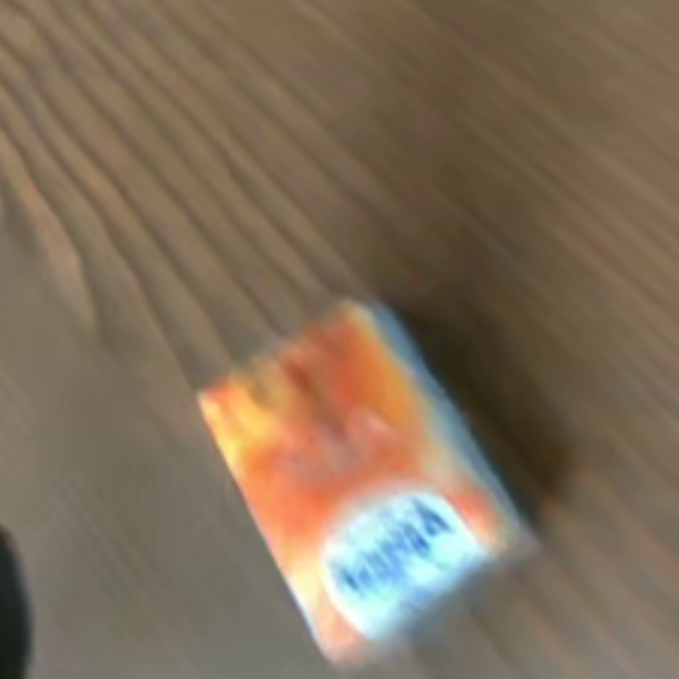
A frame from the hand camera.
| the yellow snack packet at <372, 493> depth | 22.4 cm. |
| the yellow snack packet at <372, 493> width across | 5.4 cm. |
